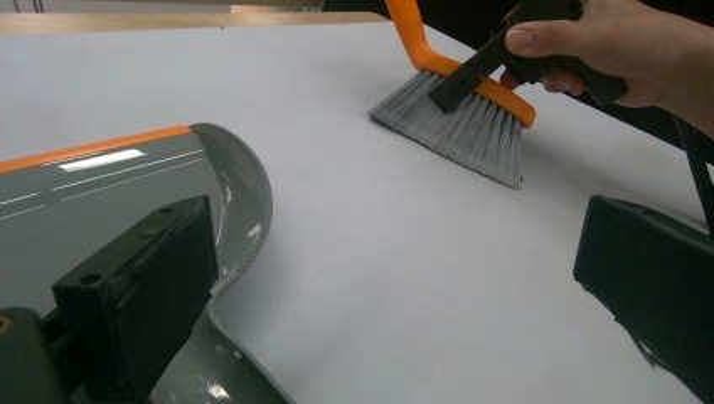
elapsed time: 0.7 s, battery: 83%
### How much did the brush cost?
The photo can't tell me that.

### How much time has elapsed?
0.7 s

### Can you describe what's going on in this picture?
A hand on the right is holding a dark gripper tool against an orange brush with grey bristles, which rests on a pale tabletop. On the left is a shiny grey dustpan with an orange edge, and dark gripper jaws poke in from both sides of the view.

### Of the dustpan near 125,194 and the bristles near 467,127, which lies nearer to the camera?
the dustpan

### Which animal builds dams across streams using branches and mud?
The beaver.

